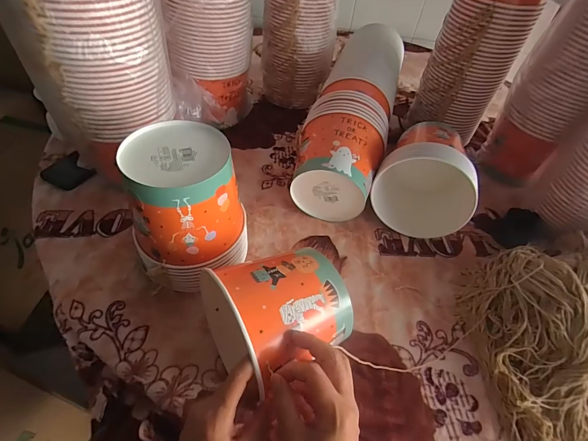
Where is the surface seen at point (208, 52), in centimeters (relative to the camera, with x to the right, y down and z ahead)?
(-16.2, -31.7, 60.7)

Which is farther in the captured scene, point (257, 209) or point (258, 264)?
point (257, 209)

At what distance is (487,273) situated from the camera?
0.525 metres

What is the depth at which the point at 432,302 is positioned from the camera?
0.511 m

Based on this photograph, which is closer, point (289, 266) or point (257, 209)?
point (289, 266)

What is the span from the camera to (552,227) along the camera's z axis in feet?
1.922

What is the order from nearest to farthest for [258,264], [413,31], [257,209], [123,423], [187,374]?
[258,264]
[187,374]
[123,423]
[257,209]
[413,31]

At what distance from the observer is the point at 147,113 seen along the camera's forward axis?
1.610 ft

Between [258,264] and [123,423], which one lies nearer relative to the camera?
[258,264]

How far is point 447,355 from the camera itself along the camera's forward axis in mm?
457

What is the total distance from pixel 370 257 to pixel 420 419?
24.2 centimetres

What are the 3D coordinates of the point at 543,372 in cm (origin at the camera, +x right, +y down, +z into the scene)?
(32.9, 20.0, 42.5)

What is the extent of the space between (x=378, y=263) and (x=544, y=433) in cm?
29.4

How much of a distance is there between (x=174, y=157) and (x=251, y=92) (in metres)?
0.562

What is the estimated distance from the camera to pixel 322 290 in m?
0.363

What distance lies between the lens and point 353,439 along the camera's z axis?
0.275m

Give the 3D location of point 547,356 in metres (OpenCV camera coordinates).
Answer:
(0.336, 0.180, 0.426)

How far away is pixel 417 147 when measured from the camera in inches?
21.29

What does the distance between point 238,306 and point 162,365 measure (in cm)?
18.4

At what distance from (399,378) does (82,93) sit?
22.63 inches

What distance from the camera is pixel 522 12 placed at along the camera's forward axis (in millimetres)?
583

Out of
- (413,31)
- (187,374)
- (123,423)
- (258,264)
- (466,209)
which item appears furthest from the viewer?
(413,31)

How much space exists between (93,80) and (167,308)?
0.323 metres
